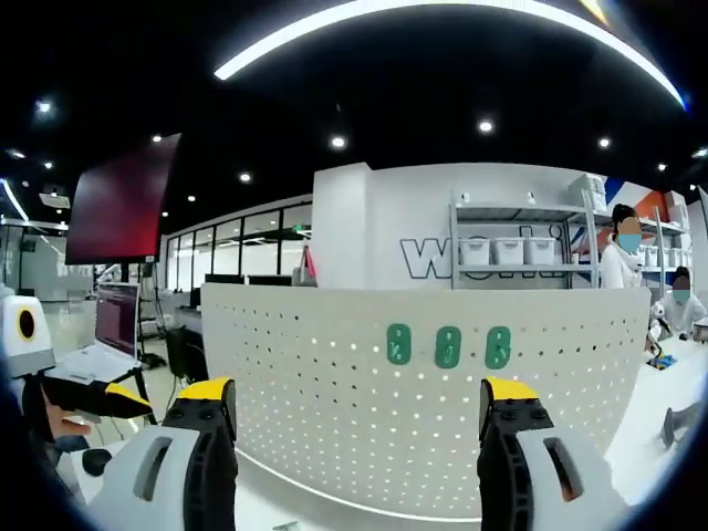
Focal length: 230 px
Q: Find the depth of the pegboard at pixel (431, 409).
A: 8.5 in
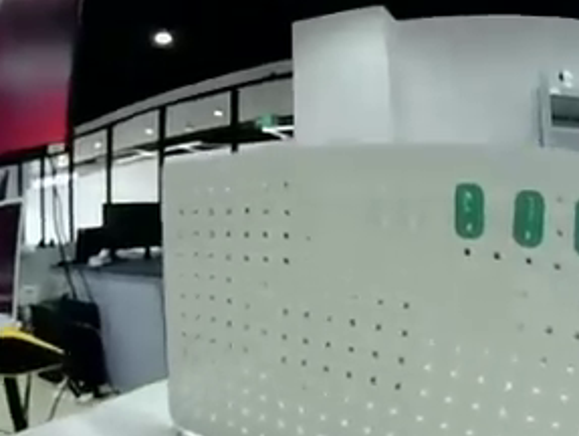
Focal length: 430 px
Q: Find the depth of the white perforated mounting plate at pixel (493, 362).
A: 12.4 in
